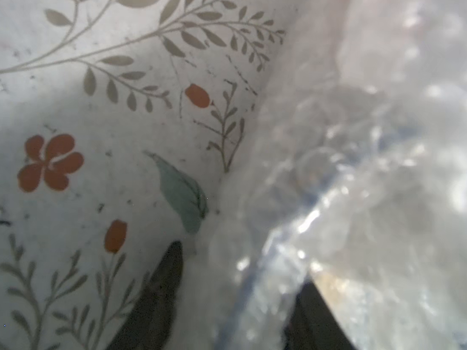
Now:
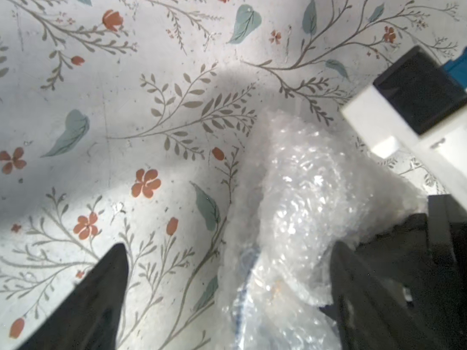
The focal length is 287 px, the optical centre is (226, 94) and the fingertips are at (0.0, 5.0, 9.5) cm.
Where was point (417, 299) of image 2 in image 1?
out of view
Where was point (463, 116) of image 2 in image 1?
out of view
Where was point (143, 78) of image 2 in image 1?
out of view
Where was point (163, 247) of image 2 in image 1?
[100, 276]
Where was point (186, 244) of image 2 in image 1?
[148, 263]
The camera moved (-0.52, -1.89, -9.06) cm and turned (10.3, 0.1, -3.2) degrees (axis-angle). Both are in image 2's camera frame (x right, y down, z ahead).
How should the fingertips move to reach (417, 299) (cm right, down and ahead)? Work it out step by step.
In image 1: out of view, so can't triangulate
Depth by eye ≈ 12.3 cm
Right of the camera ≈ 8.2 cm
Down from the camera ≈ 8.3 cm
Offset = (right, down, depth) − fingertips = (8.2, 8.3, 12.3) − (0.0, 5.0, 9.5) = (8.2, 3.3, 2.8) cm
Is that point where the fingertips would close? no
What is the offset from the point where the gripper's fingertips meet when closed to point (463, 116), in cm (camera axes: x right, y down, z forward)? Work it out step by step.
In image 1: out of view, so can't triangulate
Depth by eye ≈ 12.0 cm
Right of the camera = (x − centre x) × depth ÷ focal length = (463 − 226) × 12.0 ÷ 287 = 9.9 cm
Down from the camera = (y − centre y) × depth ÷ focal length = (116 − 94) × 12.0 ÷ 287 = 0.9 cm
Offset = (right, down, depth) − fingertips = (9.9, 0.9, 12.0) − (0.0, 5.0, 9.5) = (9.9, -4.1, 2.5) cm
Is that point where the fingertips would close? no
